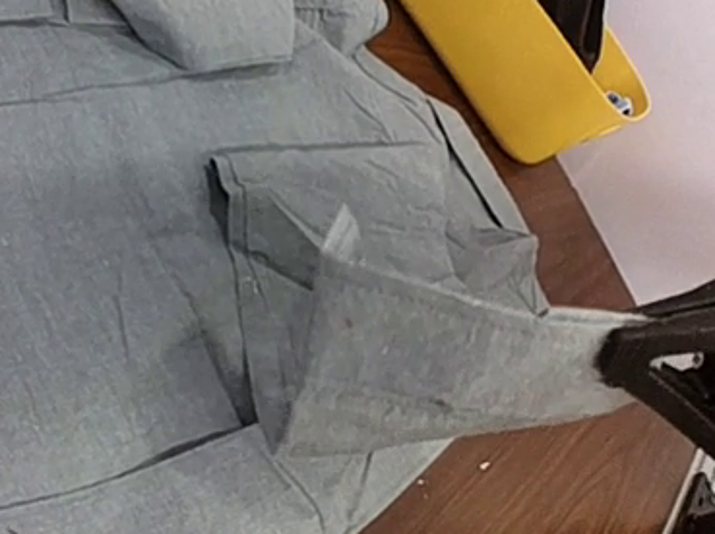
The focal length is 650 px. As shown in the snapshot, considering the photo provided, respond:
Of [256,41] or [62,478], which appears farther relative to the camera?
[256,41]

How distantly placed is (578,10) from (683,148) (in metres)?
0.21

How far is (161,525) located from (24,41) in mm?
248

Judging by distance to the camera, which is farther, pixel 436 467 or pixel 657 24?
pixel 657 24

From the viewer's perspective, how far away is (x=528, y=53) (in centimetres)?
52.4

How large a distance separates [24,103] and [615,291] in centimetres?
57.3

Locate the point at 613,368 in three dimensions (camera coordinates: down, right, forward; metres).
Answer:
(0.031, 0.077, 0.186)

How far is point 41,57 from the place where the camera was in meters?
0.30

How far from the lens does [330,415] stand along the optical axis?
0.21 metres

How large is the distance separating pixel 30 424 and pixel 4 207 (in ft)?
0.32

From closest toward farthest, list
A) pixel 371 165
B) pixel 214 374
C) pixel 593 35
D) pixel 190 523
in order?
pixel 190 523 < pixel 214 374 < pixel 371 165 < pixel 593 35

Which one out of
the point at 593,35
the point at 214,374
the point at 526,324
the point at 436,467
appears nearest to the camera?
the point at 526,324

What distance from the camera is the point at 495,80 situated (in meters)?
0.56

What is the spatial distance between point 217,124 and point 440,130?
0.708ft

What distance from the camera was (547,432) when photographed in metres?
0.46

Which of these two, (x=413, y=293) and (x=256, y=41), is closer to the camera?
(x=413, y=293)

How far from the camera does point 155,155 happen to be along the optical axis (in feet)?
1.05

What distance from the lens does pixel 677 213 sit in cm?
67.7

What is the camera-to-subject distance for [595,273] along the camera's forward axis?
627 millimetres

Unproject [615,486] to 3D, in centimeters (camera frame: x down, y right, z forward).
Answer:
(18.0, 21.3, 48.9)

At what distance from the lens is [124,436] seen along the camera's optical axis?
0.25m

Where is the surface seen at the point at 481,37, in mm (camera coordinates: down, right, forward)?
(-203, 111, 547)
